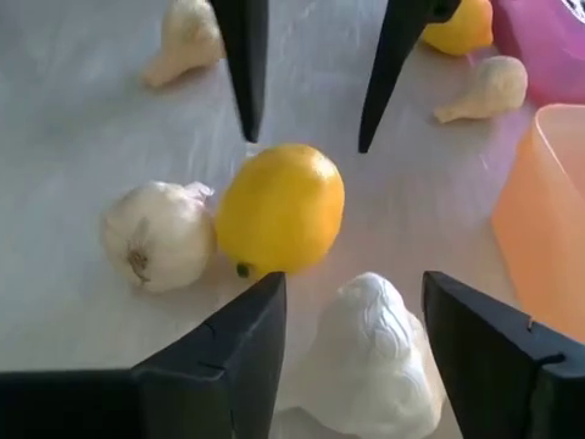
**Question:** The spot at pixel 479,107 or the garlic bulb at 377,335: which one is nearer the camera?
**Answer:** garlic bulb at 377,335

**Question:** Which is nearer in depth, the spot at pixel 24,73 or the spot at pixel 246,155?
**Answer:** spot at pixel 246,155

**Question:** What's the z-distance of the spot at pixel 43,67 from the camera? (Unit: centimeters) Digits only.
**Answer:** 28.7

